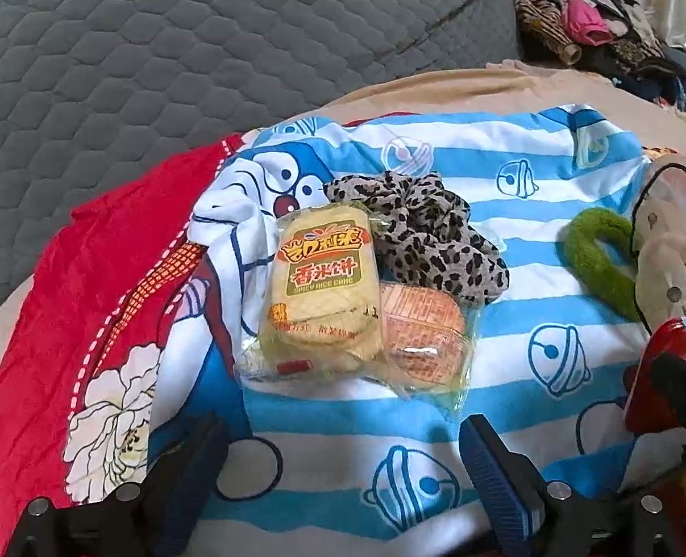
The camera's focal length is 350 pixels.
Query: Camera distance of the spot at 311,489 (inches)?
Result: approximately 4.1 inches
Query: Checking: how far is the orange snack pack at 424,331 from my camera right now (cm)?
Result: approximately 13.5 centimeters
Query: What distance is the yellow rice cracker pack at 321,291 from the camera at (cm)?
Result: approximately 11.5 centimeters
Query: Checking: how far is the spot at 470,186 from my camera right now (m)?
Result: approximately 0.236 meters
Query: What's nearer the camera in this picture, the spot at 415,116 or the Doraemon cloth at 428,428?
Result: the Doraemon cloth at 428,428
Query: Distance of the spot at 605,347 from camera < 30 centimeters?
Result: yes
